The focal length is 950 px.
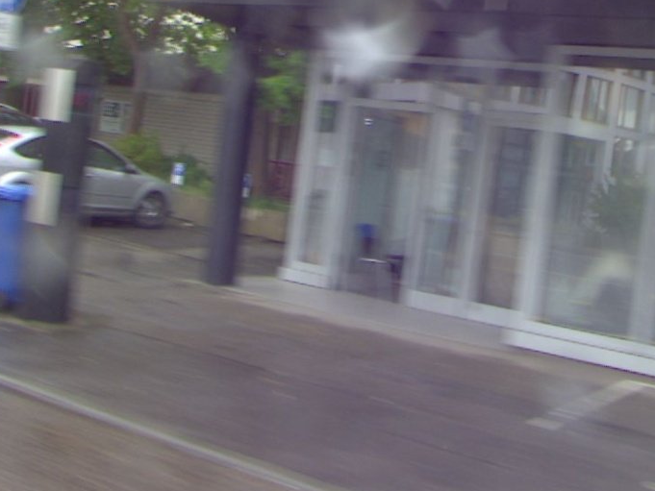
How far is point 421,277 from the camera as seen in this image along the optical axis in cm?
1123

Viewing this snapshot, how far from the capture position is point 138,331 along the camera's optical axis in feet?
27.4

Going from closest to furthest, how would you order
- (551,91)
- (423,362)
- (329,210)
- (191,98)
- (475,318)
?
(423,362) → (551,91) → (475,318) → (329,210) → (191,98)

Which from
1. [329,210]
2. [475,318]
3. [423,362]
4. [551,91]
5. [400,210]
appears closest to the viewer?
[423,362]

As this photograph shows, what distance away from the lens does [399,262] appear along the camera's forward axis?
13.8 meters

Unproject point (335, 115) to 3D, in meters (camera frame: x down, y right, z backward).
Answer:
(-1.59, 0.11, -12.01)

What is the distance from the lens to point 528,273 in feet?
30.1

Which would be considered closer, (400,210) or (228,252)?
(228,252)

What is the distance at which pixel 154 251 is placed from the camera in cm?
1393

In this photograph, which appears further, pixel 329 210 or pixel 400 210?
pixel 400 210

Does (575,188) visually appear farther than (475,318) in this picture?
No

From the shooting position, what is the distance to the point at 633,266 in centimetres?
886

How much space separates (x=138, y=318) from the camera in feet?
30.4

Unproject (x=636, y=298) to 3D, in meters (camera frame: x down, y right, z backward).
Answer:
(0.48, 2.90, -8.74)

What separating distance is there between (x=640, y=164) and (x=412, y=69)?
3429mm

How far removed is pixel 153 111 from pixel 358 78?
1942 centimetres

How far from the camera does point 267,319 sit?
9517mm

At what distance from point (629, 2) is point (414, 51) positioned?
424 cm

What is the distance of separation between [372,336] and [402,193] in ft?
17.3

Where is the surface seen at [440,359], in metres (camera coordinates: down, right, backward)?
(0.97, 1.01, -8.40)

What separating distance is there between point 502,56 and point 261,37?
2.82 metres

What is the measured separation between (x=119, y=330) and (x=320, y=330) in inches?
74.0

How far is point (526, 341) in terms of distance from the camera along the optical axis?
9.15m
